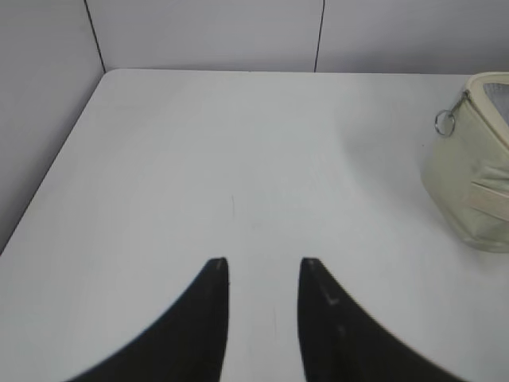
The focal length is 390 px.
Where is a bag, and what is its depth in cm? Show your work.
Location: (469, 166)
Edges: (464, 85), (464, 242)
Apparent size = 242 - 85 = 157 px
Actual size: about 16.2 cm
Depth = focal length * actual size / apparent size = 390 * 16.2 / 157 = 40.2 cm
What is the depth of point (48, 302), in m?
0.351
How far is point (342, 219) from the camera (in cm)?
42.6
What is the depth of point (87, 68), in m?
0.610
